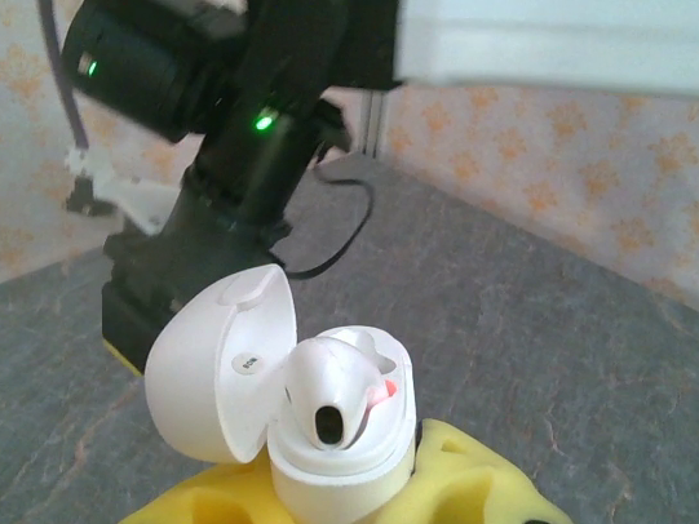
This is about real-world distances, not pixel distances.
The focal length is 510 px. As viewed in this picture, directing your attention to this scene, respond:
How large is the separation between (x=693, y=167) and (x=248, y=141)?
2.078 ft

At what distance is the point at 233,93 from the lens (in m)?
0.25

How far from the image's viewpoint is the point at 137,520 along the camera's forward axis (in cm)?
6.2

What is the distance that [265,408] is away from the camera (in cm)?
7.2

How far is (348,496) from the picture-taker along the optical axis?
62mm

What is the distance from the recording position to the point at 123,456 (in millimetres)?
419

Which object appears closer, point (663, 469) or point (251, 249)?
point (251, 249)

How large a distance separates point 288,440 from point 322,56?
0.18 meters

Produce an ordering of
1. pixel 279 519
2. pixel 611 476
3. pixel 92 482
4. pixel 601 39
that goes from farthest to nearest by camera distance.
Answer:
pixel 611 476 > pixel 92 482 > pixel 601 39 > pixel 279 519

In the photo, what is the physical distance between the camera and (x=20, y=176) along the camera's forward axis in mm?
560

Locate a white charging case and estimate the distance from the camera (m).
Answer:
(335, 470), 0.062 m

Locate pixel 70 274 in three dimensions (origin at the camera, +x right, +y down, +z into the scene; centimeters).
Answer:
(-34.0, 1.5, 60.4)

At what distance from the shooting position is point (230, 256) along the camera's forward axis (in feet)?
0.91

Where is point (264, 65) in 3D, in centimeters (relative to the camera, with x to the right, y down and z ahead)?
(-3.6, -8.3, 21.5)

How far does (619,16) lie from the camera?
197 millimetres

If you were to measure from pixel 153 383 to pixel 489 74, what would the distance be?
19.5 centimetres

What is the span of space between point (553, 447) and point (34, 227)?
0.62 m
